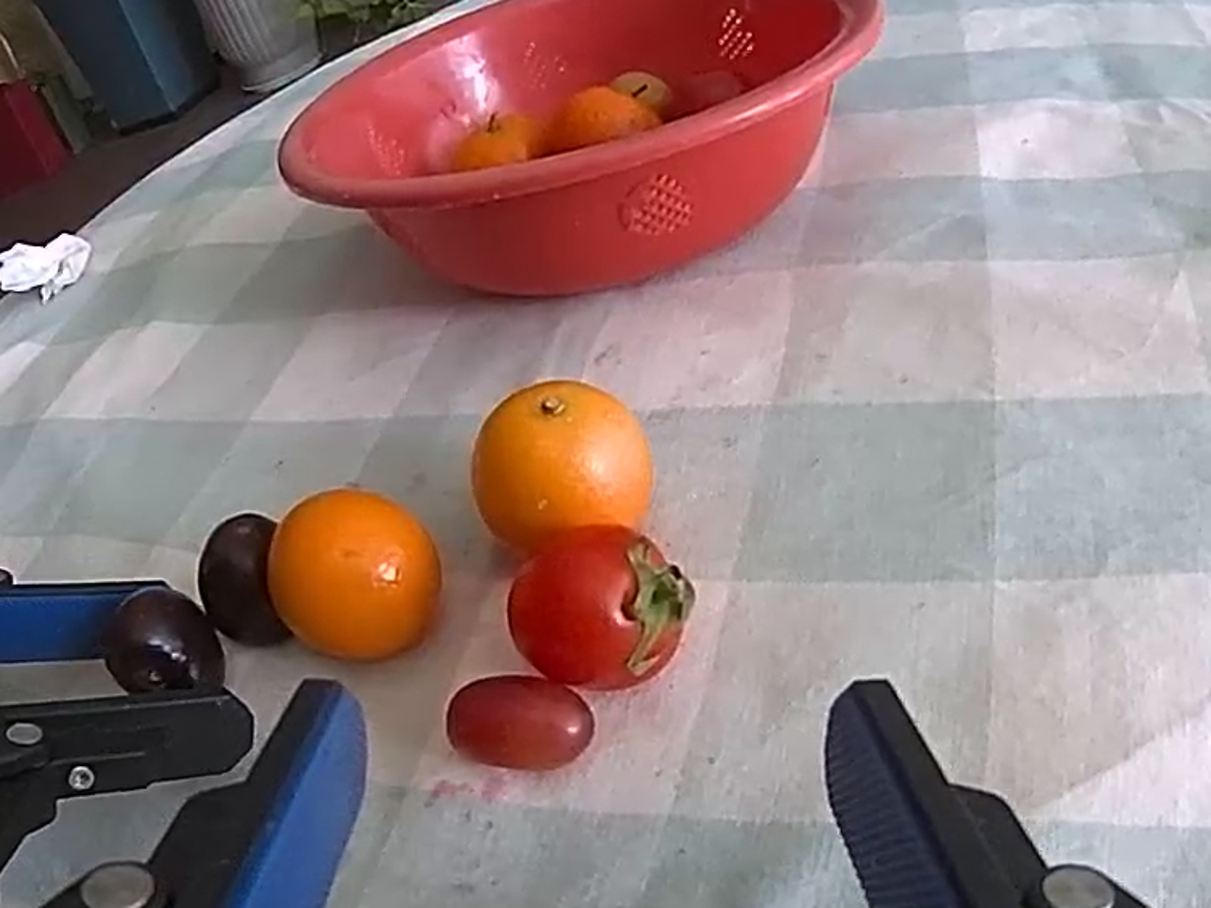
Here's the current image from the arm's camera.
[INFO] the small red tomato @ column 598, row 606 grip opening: 3.1 cm.
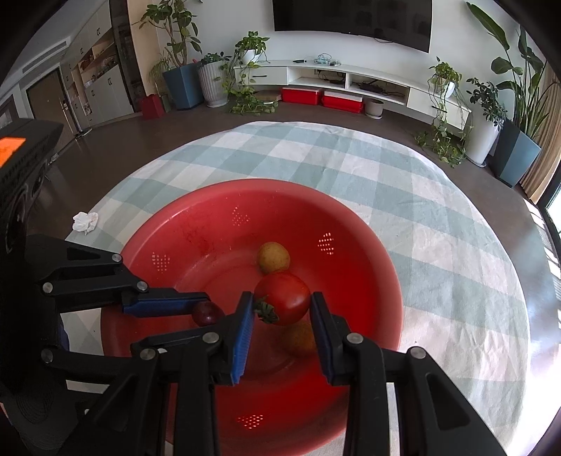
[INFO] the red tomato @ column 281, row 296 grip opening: 3.0 cm.
